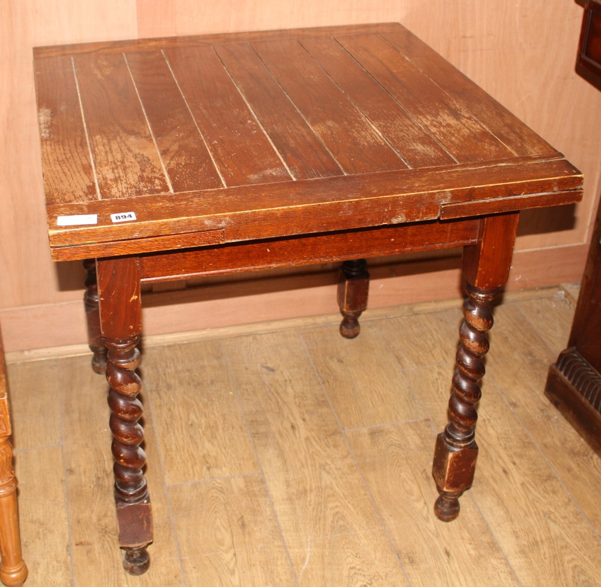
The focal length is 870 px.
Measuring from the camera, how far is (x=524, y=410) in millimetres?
2207

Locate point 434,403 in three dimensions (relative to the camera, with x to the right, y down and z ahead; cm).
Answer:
(34, 28, 222)

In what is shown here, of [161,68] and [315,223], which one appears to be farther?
[161,68]

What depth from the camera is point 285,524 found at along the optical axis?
6.14 ft

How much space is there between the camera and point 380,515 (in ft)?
6.22

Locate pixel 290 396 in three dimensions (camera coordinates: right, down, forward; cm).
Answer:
(-3, 26, 222)

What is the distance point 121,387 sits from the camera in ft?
5.00

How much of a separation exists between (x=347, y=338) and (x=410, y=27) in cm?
85

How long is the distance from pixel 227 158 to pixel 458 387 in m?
0.65

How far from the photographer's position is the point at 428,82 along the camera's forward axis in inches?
70.2

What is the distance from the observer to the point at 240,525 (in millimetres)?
1867

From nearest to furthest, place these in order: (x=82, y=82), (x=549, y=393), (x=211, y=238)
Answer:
(x=211, y=238) < (x=82, y=82) < (x=549, y=393)

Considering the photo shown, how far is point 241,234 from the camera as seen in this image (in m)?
1.36

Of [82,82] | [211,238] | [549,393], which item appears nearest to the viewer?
[211,238]

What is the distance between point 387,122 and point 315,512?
86 cm

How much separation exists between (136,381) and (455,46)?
1237 mm

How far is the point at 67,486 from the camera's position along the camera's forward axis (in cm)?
195

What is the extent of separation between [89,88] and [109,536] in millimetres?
931

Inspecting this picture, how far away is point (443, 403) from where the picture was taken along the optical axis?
2225 mm

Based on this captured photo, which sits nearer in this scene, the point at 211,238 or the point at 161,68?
the point at 211,238

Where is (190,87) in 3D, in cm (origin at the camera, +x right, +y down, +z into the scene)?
(-22, -41, 172)

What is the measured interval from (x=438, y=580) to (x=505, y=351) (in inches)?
32.6

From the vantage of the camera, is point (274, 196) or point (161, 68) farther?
point (161, 68)
